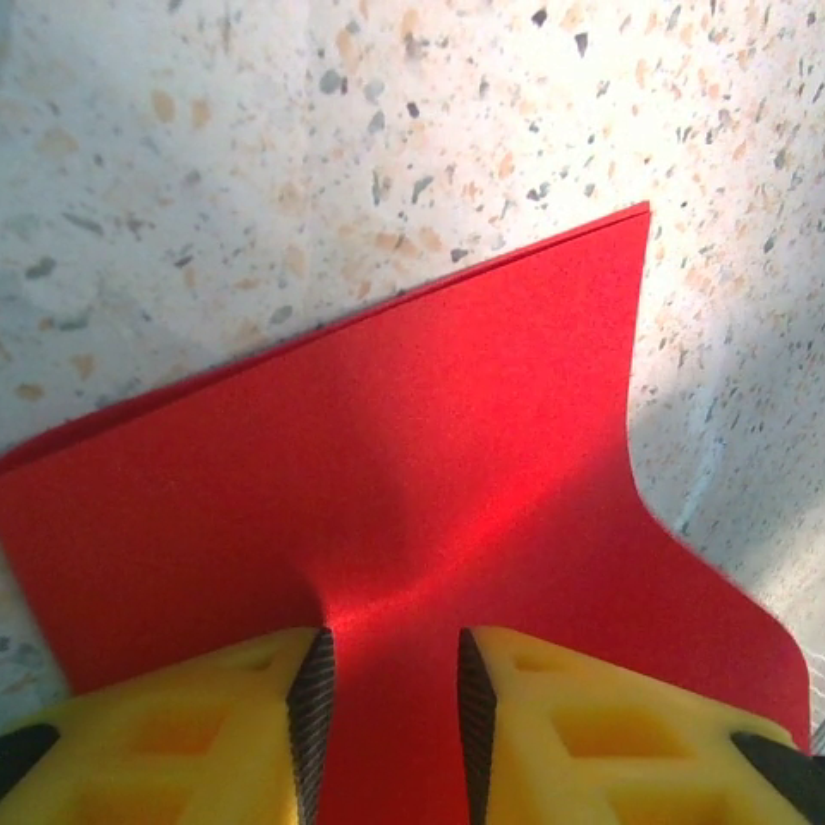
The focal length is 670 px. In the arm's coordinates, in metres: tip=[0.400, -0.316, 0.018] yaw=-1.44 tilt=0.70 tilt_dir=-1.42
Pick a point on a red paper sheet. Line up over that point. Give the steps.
Red paper sheet: at (406, 476)
Spot straight below the gripper: (372, 640)
Offset right in the image ≈ 0.006 m
Offset up in the image ≈ 0.025 m
Image right, in the arm's axes = (cos(yaw), sin(yaw)) = (cos(-1.44), sin(-1.44)) = (0.130, -0.991)
Image up, in the arm's axes = (-sin(yaw), cos(yaw)) = (0.991, 0.130)
Move = offset right × image right + offset up × image up = 0.006 × (0.130, -0.991) + 0.025 × (0.991, 0.130) = (0.026, -0.003) m
Target = tip + move = (0.400, -0.316) + (0.026, -0.003) = (0.426, -0.319) m
Distance to move = √(0.026² + (-0.003)²) = 0.026 m
Lined up to begin with (within 0.02 m)? 0.026 ≥ 0.02, so no
